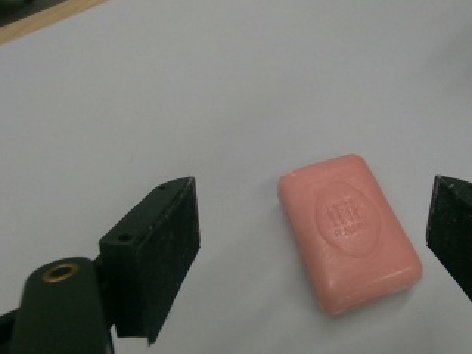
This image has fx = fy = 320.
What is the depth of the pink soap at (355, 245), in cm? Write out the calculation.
Actual size: about 7.5 cm
Opposite edges: (324, 162), (376, 299)
Size in pixels = sqrt((376 - 324)^2 + (299 - 162)^2) = 147 px
Depth = focal length * actual size / size in pixels = 320 * 7.5 / 147 = 16.3 cm
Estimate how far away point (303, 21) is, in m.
0.295
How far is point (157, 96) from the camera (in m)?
0.249
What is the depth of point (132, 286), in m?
0.066
